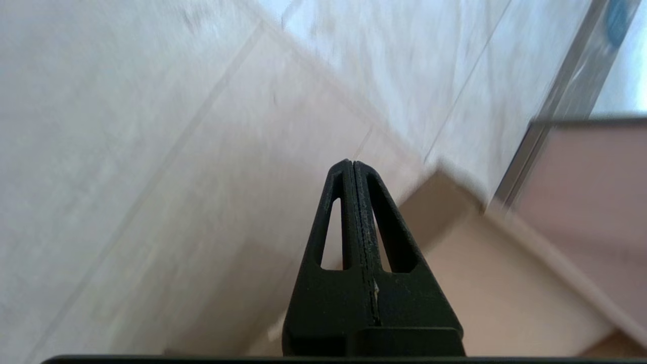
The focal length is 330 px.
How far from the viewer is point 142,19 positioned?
26.0 cm

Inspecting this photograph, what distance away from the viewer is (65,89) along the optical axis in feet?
0.81

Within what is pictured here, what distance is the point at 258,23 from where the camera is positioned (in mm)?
302

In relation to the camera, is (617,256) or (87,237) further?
(617,256)

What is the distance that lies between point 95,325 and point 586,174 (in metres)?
0.60

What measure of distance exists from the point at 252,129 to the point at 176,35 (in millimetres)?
102

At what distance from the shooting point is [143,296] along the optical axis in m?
0.30

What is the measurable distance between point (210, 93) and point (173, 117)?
3.9cm

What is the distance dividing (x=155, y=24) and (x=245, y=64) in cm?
7.8

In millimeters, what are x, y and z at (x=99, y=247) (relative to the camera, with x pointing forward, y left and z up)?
(278, 193, -52)

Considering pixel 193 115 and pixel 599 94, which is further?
pixel 599 94

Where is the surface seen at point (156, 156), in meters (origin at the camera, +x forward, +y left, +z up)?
(0.285, 0.148, 0.026)

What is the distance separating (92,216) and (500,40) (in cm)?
53.5

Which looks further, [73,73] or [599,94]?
[599,94]

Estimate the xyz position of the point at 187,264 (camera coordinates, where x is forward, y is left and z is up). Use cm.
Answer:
(31.5, 13.3, -7.5)

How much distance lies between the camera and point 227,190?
32.1 cm

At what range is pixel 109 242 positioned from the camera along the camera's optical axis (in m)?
0.28

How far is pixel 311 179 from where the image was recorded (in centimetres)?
36.3

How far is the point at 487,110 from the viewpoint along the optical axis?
47.6 centimetres

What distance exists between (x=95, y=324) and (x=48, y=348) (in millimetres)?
37

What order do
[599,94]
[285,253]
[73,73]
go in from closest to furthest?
[73,73], [285,253], [599,94]

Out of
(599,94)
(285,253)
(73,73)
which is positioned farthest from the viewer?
(599,94)

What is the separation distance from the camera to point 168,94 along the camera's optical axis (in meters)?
0.28
